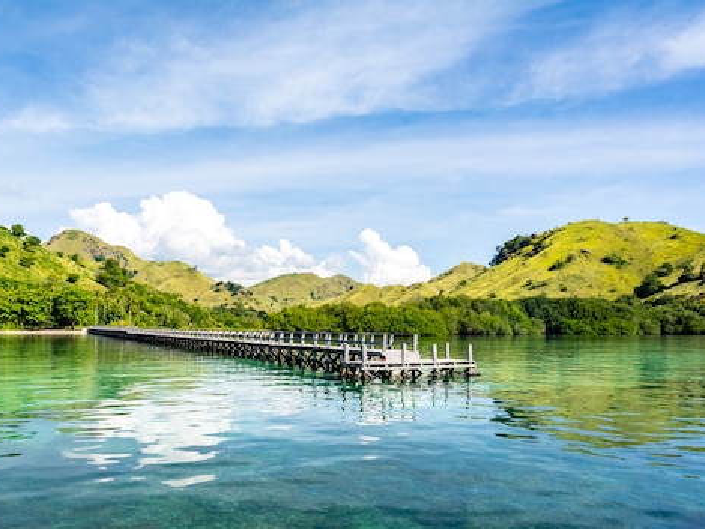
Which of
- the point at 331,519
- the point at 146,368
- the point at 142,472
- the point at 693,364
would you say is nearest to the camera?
the point at 331,519

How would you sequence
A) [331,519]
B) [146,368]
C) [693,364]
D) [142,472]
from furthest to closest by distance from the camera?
[693,364]
[146,368]
[142,472]
[331,519]

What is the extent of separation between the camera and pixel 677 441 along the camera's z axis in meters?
28.9

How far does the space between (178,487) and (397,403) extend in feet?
73.3

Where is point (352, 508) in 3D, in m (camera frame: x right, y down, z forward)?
(-0.01, 6.52, 17.96)

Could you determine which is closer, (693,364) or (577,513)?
(577,513)

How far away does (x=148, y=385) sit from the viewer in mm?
49589

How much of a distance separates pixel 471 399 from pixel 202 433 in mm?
20087

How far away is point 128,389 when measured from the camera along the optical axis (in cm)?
4608

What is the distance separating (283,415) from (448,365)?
2455 cm

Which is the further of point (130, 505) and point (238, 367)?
point (238, 367)

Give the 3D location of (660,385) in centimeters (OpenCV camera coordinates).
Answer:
(2406, 949, 5356)

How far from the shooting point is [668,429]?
105 feet

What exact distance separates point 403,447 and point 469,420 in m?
8.42

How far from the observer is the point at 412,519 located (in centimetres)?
1715

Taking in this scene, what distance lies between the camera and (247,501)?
1848cm

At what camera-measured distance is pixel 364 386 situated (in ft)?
165

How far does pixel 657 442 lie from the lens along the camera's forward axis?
2841cm

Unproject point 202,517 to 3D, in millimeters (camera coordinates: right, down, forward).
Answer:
(-3814, 6427, 16952)

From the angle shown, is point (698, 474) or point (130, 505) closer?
point (130, 505)

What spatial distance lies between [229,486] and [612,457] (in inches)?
556

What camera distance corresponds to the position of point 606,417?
117 ft

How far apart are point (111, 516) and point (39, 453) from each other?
9.09 meters
